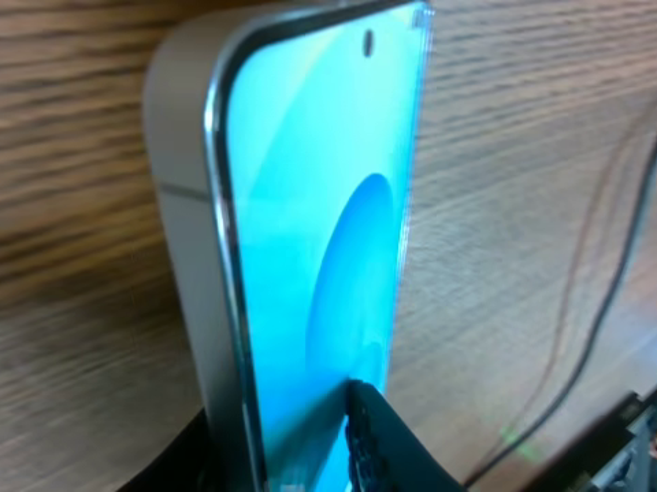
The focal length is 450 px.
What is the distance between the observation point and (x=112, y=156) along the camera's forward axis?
0.070 m

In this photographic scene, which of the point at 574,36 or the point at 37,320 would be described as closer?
the point at 37,320

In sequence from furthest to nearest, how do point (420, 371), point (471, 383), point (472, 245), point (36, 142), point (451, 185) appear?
1. point (471, 383)
2. point (420, 371)
3. point (472, 245)
4. point (451, 185)
5. point (36, 142)

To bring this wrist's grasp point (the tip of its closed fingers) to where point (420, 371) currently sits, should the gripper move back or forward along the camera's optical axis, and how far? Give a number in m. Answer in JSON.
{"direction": "forward", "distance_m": 0.074}

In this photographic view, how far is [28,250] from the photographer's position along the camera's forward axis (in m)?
0.069

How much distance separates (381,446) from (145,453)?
2.70 inches

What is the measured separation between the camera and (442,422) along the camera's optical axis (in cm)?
20.5

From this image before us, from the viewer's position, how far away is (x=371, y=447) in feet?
0.237

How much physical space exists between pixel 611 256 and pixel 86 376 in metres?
0.241

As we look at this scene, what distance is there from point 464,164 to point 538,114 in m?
0.031

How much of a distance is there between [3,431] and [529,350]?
218mm

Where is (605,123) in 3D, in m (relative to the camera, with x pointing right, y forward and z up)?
(0.099, 0.163, 0.044)

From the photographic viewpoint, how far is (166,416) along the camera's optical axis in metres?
0.104

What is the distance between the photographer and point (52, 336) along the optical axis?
0.257 ft

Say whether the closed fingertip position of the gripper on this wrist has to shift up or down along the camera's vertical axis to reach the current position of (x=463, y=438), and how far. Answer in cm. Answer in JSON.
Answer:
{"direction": "down", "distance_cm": 6.5}

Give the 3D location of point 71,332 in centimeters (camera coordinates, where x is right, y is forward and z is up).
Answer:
(-4.8, 8.0, -1.6)

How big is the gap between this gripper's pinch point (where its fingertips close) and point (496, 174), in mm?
90

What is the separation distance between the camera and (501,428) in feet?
0.860

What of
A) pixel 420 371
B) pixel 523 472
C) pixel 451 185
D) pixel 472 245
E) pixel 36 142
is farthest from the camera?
pixel 523 472

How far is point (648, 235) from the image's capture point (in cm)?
25.0

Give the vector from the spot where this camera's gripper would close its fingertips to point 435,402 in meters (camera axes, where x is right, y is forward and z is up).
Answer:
(0.051, 0.096, -0.033)

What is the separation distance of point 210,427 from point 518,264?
0.141m

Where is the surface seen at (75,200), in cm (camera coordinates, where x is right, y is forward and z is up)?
(-4.1, 7.0, 0.7)

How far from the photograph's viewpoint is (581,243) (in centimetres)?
20.0

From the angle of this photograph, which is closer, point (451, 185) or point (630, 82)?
point (451, 185)

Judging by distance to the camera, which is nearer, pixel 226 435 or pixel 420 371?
pixel 226 435

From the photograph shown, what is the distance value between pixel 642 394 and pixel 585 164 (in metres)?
0.466
